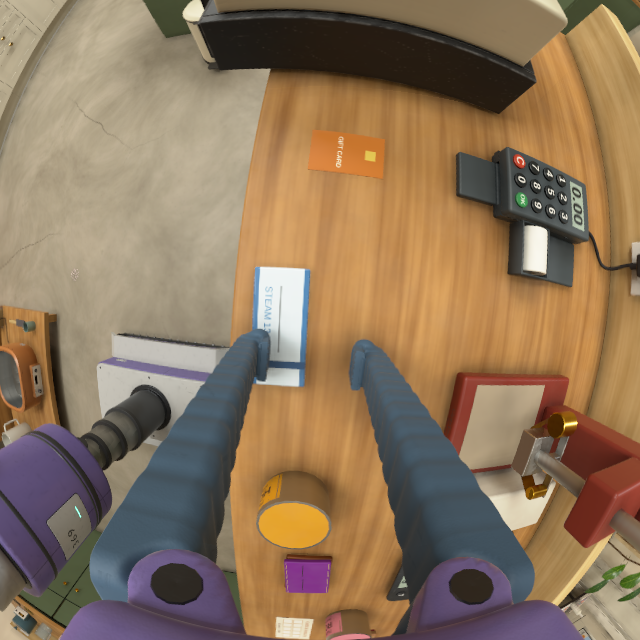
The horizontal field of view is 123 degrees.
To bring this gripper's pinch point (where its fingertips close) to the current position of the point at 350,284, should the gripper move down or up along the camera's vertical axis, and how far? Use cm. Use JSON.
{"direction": "up", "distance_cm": 7.8}

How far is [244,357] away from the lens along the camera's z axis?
211 millimetres

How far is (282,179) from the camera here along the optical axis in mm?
304

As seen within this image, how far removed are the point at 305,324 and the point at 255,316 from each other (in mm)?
55

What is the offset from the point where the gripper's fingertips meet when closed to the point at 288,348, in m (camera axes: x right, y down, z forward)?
(-0.024, -0.008, 0.019)

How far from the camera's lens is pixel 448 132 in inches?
11.89

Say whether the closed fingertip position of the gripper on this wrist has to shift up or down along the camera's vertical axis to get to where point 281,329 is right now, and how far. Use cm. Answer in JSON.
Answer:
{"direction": "up", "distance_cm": 2.9}

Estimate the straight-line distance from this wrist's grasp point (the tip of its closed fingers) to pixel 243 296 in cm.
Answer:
10.0

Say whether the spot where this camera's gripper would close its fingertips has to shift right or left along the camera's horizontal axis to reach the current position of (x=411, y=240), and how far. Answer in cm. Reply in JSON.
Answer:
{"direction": "right", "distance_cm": 11.3}

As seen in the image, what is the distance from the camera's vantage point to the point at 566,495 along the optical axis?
34.3cm

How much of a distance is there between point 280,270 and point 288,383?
0.406 feet

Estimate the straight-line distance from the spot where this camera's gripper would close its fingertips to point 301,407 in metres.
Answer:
0.071

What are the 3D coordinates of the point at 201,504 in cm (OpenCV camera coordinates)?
(-3.0, 4.7, 6.1)

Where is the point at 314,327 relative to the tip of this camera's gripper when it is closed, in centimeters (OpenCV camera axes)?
(0.4, -3.1, 2.3)

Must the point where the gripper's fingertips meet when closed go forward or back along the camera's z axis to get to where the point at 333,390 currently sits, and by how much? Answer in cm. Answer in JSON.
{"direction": "forward", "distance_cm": 3.1}

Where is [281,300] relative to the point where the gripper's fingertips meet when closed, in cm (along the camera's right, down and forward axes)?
(-3.1, -6.0, 1.3)

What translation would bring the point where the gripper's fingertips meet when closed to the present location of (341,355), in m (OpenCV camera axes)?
(0.034, 0.000, 0.027)

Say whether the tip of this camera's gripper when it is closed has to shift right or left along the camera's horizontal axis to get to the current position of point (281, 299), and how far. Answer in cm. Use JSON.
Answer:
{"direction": "left", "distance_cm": 3.1}

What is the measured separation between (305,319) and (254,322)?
0.055 metres

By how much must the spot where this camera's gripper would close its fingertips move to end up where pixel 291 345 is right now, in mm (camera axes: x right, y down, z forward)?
(-21, -12, 19)
